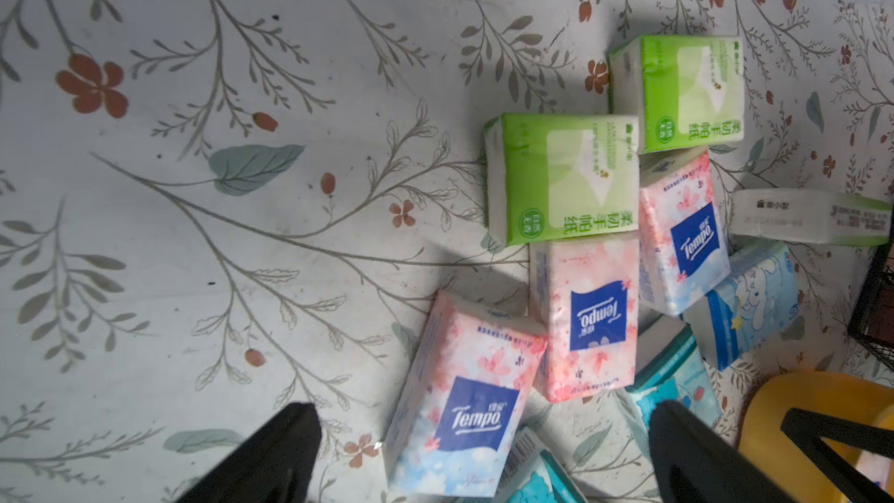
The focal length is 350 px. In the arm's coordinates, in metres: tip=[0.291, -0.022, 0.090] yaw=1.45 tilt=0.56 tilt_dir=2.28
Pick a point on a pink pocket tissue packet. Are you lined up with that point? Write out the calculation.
Pink pocket tissue packet: pixel (585, 273)
Where the gripper would land: (422, 336)
Error right in the image ~ 0.073 m
Error up in the image ~ 0.022 m
Image right, in the arm's axes = (cos(yaw), sin(yaw)) = (cos(1.45), sin(1.45)) = (0.121, 0.993)
Image up, in the arm's axes = (-sin(yaw), cos(yaw)) = (-0.993, 0.121)
Move = error right * image right + error up * image up = 0.073 * (0.121, 0.993) + 0.022 * (-0.993, 0.121) = (-0.013, 0.075) m
Goal = tip + move = (0.291, -0.022) + (-0.013, 0.075) = (0.278, 0.053) m
Length of the move = sqrt((-0.013)**2 + 0.075**2) = 0.076 m
Lined up (within 0.02 m)? 0.076 >= 0.02, so no
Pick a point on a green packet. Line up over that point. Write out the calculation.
Green packet: pixel (564, 161)
Where the gripper would land: (422, 336)
Error right in the image ~ 0.059 m
Error up in the image ~ 0.070 m
Image right, in the arm's axes = (cos(yaw), sin(yaw)) = (cos(1.45), sin(1.45)) = (0.121, 0.993)
Image up, in the arm's axes = (-sin(yaw), cos(yaw)) = (-0.993, 0.121)
Move = error right * image right + error up * image up = 0.059 * (0.121, 0.993) + 0.070 * (-0.993, 0.121) = (-0.062, 0.067) m
Goal = tip + move = (0.291, -0.022) + (-0.062, 0.067) = (0.229, 0.045) m
Length of the move = sqrt((-0.062)**2 + 0.067**2) = 0.091 m
Lined up already (within 0.02 m)? 0.091 >= 0.02, so no
